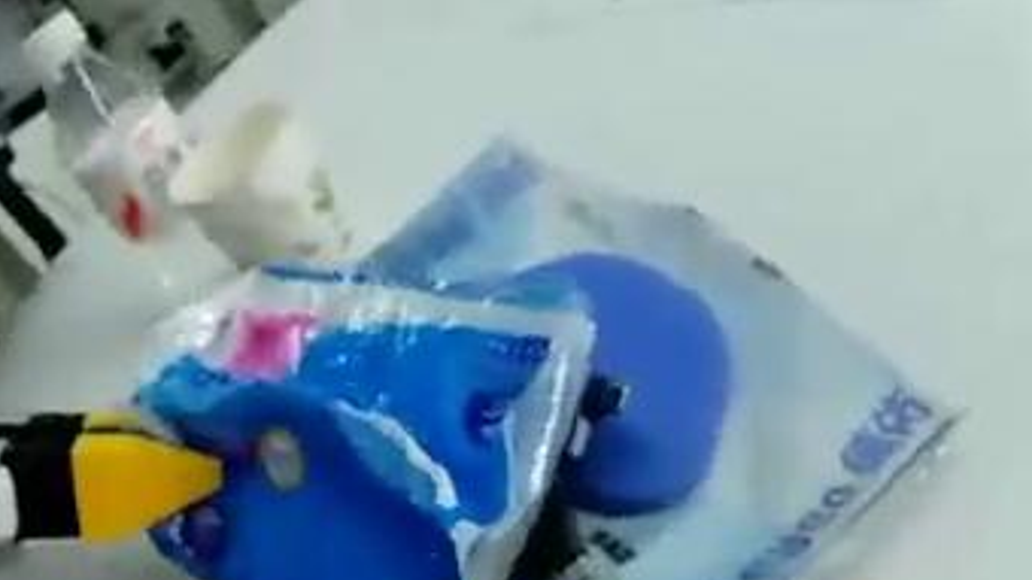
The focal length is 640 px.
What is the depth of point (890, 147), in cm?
22.0
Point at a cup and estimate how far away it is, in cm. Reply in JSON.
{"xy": [253, 186], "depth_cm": 24.2}
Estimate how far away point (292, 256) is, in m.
0.271
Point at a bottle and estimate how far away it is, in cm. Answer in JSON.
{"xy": [116, 132], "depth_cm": 25.1}
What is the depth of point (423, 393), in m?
0.150
